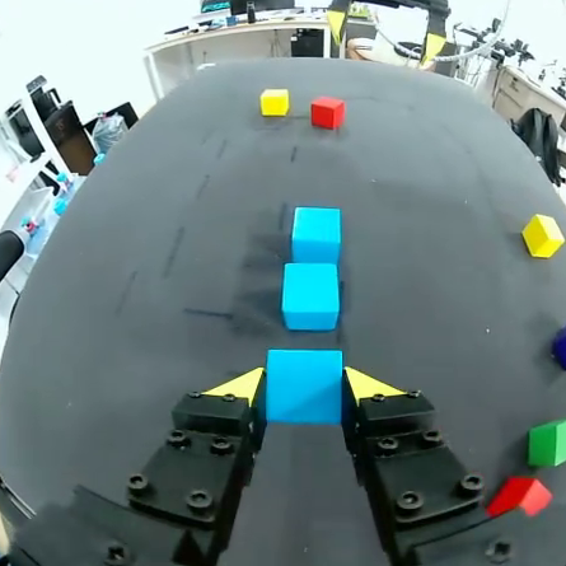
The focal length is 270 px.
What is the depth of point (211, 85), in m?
0.411
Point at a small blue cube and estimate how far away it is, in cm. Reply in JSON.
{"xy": [318, 225], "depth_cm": 17.0}
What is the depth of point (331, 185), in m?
0.234
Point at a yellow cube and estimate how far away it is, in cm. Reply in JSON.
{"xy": [272, 98], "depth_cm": 29.1}
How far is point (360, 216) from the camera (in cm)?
21.3
